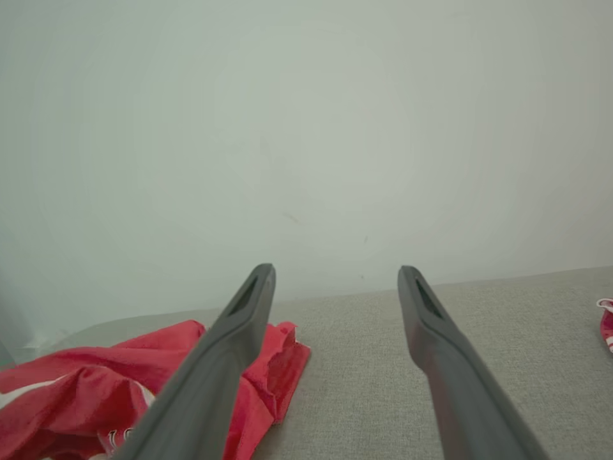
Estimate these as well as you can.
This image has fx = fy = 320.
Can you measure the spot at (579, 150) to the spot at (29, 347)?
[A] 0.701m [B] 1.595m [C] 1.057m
[B] 1.595m

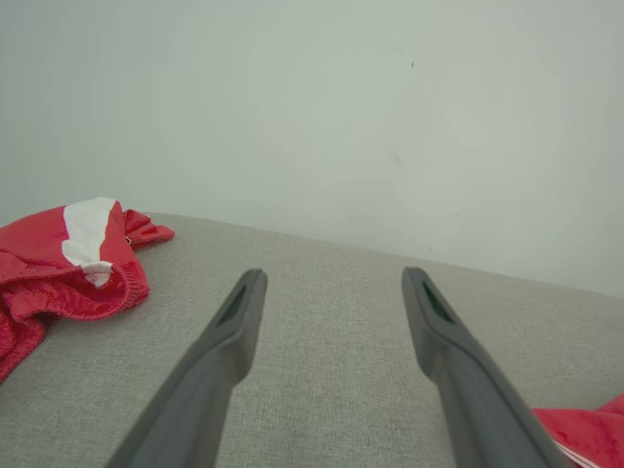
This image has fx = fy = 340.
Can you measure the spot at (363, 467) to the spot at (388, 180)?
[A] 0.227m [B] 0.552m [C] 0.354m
[B] 0.552m

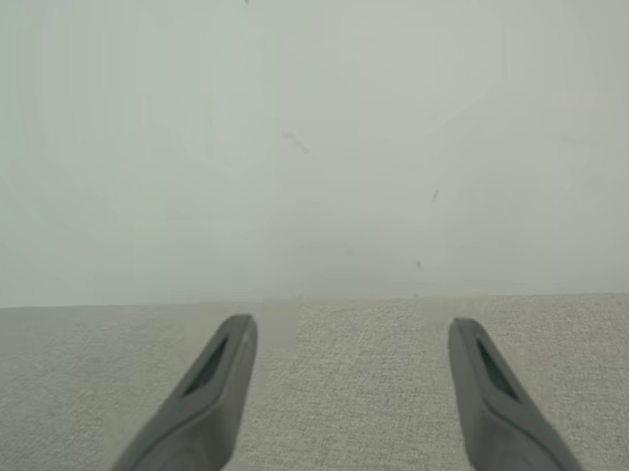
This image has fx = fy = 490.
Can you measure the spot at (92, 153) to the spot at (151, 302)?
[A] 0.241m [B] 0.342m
[A] 0.241m

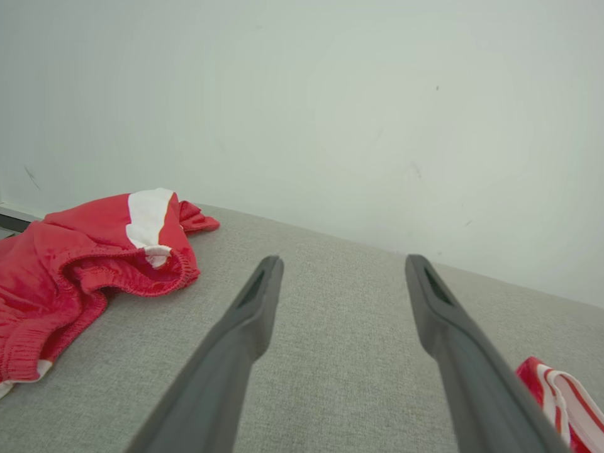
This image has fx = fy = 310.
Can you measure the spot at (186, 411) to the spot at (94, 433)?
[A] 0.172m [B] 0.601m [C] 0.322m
[A] 0.172m

